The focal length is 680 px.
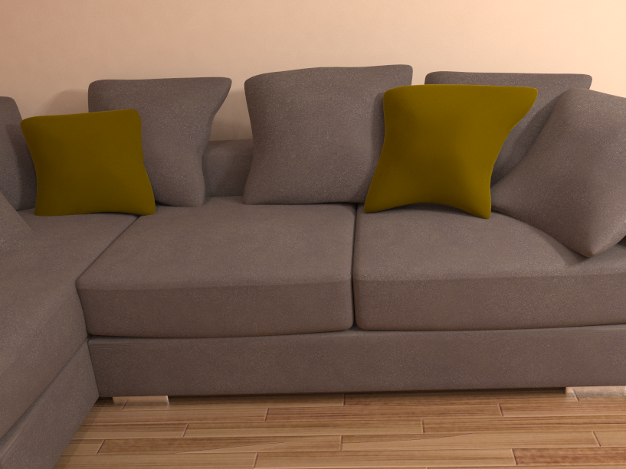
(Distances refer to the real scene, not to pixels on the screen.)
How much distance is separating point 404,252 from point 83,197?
151 centimetres

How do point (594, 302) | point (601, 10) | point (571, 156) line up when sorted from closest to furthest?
point (594, 302), point (571, 156), point (601, 10)

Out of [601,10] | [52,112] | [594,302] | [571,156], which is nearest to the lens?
[594,302]

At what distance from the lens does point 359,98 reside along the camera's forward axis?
9.76ft

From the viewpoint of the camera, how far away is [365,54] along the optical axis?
349 centimetres

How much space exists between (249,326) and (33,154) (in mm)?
1451

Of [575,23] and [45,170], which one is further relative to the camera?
[575,23]

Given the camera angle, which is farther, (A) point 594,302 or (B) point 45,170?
(B) point 45,170

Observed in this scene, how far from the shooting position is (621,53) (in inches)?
133

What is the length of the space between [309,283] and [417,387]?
1.88ft

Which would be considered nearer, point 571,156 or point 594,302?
point 594,302

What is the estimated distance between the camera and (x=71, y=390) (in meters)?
2.40

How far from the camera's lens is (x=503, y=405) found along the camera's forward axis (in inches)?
96.8

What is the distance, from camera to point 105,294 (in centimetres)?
244

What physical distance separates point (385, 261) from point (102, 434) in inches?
47.8

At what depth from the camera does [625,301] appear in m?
2.30

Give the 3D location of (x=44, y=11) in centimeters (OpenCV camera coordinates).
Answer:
(-137, -115, 354)

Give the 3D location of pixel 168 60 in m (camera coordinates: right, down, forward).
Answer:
(-0.75, -0.91, 3.58)

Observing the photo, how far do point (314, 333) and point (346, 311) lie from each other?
154 millimetres

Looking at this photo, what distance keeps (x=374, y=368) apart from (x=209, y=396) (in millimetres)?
674

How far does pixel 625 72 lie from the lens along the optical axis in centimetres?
341

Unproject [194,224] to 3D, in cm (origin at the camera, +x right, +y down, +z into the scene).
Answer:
(-49, -4, 284)

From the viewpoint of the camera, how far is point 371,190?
2.87 m
